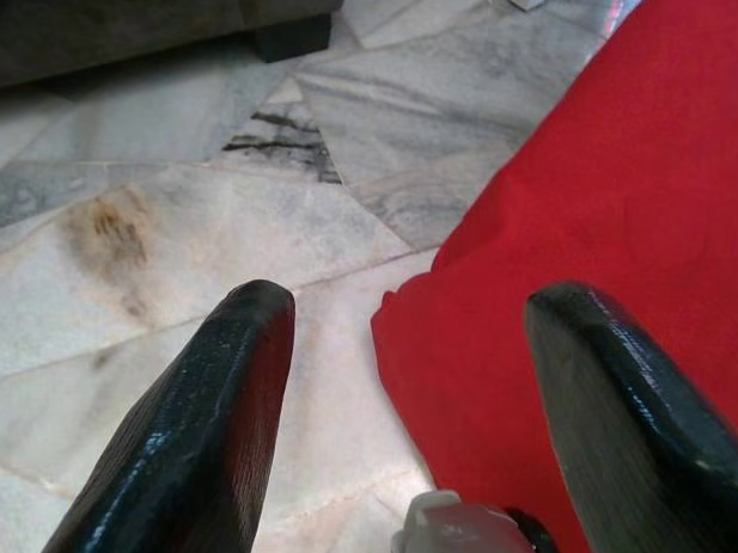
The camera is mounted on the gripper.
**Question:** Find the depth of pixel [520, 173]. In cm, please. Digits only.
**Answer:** 35.3

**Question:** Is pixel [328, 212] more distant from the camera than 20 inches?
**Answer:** Yes

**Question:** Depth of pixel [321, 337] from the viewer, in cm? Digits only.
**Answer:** 60.0

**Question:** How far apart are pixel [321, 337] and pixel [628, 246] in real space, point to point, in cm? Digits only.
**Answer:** 39.1

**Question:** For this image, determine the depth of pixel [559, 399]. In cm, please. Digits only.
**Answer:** 8.7

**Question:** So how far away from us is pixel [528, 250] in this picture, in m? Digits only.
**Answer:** 0.339

